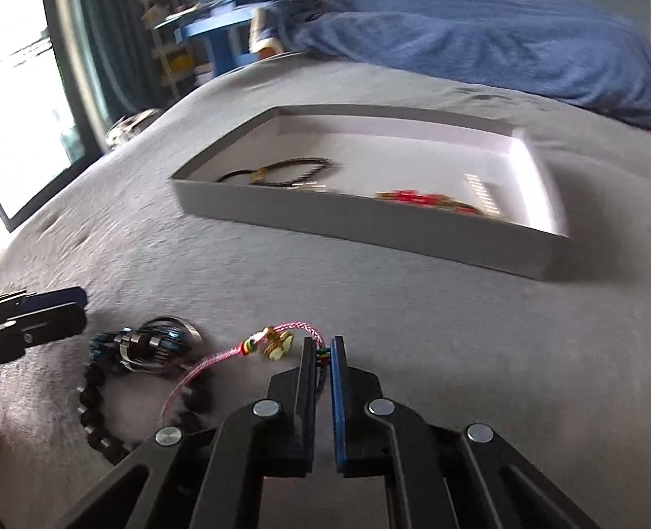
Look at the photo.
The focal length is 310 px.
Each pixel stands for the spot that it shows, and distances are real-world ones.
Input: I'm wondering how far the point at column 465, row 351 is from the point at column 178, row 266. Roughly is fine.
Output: About 19 centimeters, straight-line.
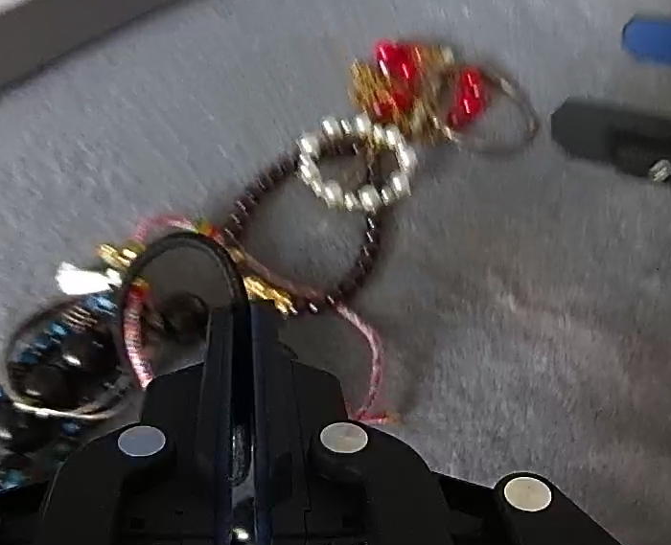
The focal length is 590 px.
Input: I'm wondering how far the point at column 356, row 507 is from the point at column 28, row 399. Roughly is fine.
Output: About 10 centimeters, straight-line.
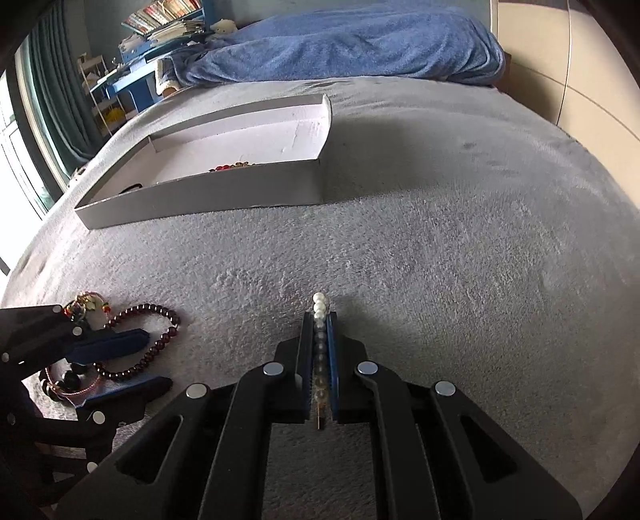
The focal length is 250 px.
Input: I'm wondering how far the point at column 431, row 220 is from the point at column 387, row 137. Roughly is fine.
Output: About 15 centimeters, straight-line.
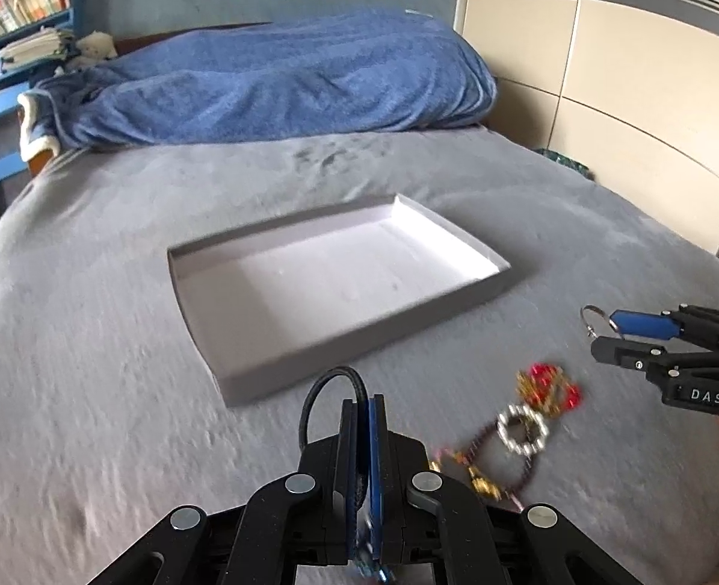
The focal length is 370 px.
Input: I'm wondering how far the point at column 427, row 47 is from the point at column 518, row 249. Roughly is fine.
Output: About 85 centimeters, straight-line.
